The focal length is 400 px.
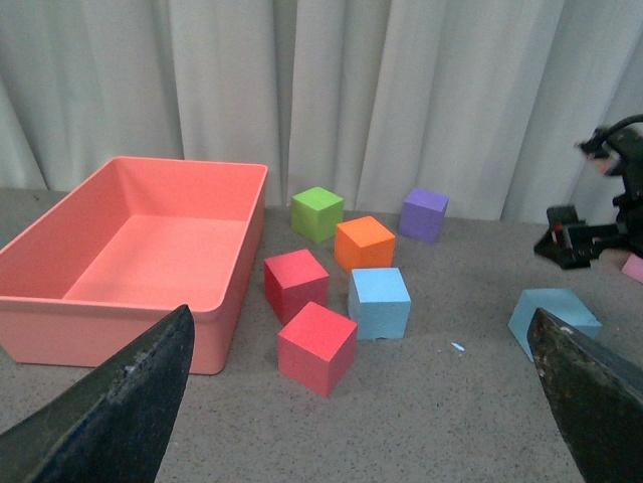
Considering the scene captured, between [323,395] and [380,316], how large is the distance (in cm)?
10.9

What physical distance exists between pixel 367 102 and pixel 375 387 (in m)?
0.440

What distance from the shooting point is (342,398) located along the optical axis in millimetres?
406

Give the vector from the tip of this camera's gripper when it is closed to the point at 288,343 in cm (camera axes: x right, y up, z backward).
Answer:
(-4.0, -7.2, -28.9)

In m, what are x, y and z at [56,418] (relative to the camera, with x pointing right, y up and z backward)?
(-0.042, -0.027, -0.063)

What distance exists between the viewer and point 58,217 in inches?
19.10

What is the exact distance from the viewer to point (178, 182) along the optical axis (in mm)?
644

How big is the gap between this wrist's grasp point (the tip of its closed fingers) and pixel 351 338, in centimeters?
31.6

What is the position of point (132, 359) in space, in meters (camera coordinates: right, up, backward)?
(-0.036, -0.022, -0.076)

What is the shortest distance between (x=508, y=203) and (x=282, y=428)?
581mm

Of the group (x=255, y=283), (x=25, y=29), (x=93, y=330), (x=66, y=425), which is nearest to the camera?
(x=66, y=425)

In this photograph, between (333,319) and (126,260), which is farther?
(126,260)

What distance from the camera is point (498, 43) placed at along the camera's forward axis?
56.6 centimetres

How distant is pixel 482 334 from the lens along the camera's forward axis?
49.2 cm

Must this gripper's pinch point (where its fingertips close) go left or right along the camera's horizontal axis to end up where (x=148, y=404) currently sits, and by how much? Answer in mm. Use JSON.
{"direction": "left", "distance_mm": 43}

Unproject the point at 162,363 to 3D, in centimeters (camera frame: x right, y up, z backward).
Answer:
(-3.2, -2.4, -8.1)

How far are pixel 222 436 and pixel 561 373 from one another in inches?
13.60

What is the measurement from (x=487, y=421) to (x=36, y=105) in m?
0.824

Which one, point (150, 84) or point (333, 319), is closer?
point (333, 319)

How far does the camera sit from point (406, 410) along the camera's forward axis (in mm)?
400

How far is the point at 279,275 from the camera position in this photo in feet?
1.541

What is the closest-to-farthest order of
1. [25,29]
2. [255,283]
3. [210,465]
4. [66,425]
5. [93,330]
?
[66,425]
[210,465]
[93,330]
[255,283]
[25,29]

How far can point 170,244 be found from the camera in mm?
611

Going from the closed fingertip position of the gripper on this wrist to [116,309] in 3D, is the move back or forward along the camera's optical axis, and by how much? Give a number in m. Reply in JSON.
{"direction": "forward", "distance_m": 0.251}

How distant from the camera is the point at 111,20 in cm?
57.3

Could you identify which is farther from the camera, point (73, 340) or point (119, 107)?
point (119, 107)

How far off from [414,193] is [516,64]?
0.767 ft
